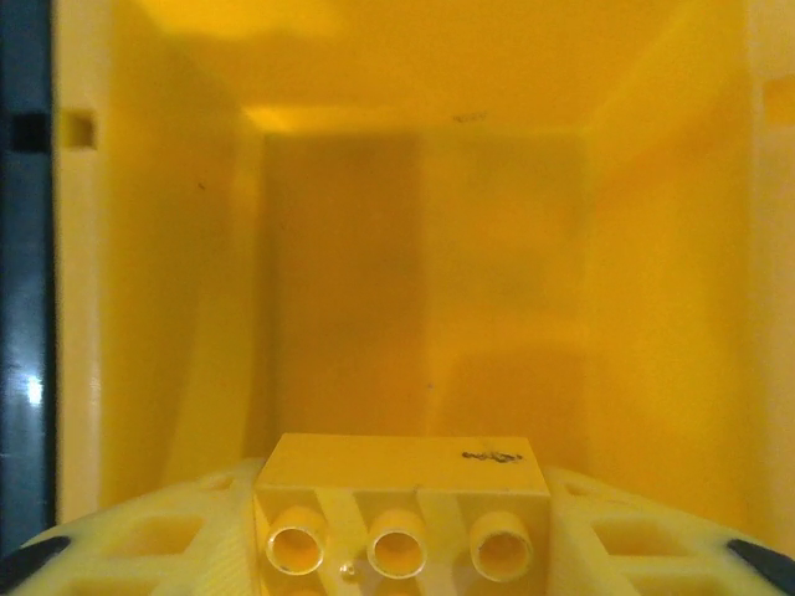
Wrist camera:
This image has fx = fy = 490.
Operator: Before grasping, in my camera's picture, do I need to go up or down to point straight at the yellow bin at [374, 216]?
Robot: up
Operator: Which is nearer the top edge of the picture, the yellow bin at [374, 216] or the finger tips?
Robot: the yellow bin at [374, 216]
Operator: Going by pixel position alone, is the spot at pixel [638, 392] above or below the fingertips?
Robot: above
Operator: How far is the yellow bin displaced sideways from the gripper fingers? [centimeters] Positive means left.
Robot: 0.8
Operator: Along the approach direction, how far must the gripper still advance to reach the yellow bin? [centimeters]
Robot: 7.9
